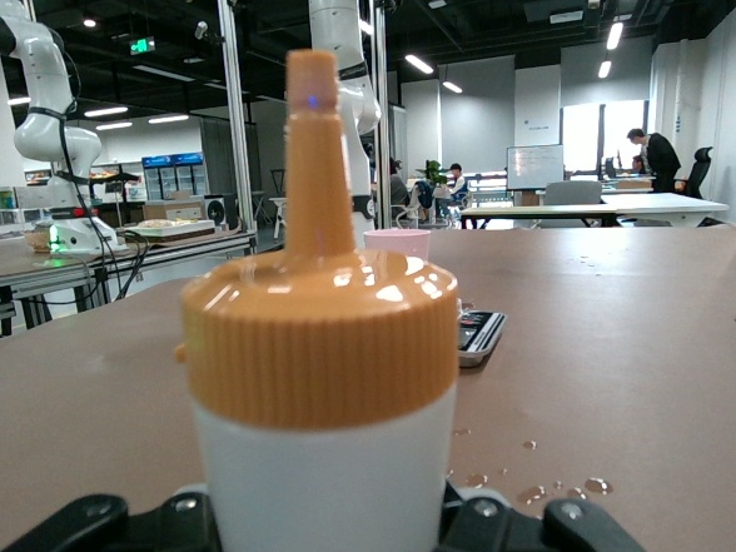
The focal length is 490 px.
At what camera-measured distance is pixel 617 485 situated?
0.28 m

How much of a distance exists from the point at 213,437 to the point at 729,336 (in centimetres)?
60.0

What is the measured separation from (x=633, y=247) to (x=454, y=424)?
3.338ft

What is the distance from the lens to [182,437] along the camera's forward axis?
35.7 cm

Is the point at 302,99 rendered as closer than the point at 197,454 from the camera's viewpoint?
Yes

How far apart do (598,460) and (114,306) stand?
2.388 ft

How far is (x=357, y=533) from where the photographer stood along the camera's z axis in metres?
0.08

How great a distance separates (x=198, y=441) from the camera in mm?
353

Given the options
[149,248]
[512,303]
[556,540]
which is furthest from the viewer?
[149,248]

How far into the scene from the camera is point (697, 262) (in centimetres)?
92.9

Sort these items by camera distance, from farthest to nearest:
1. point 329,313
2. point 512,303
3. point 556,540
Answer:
point 512,303 > point 556,540 > point 329,313

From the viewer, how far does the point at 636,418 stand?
0.35m

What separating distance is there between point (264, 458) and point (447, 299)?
0.136ft

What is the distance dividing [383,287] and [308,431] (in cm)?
2.7

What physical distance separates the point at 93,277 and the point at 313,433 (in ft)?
5.12

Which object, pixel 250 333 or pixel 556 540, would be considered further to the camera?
pixel 556 540

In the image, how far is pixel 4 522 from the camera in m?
0.27

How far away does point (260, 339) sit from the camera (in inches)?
3.02

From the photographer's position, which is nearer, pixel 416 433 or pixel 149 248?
pixel 416 433

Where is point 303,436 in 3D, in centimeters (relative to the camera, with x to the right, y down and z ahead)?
(-1.0, 2.6, 7.9)

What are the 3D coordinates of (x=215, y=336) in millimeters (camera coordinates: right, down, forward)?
(-25, 10, 80)

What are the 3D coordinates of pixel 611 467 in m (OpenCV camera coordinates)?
(0.151, 0.119, 0.292)

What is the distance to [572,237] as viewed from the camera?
140.8 cm
